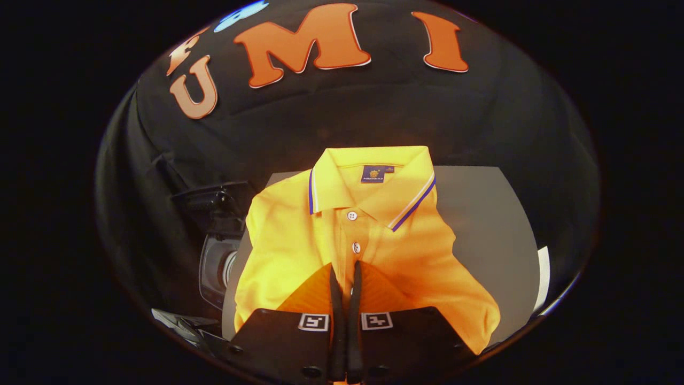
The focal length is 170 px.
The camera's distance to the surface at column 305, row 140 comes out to 62.3 cm.
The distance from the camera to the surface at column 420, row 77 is 37.8 cm.
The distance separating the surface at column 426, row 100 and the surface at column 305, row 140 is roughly 47.2 cm.
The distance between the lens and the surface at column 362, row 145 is 63.7 cm.
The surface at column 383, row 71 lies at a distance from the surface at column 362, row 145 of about 33.1 cm.
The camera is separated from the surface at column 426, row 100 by 44.7 cm.
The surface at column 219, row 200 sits 31.5 cm from the camera.
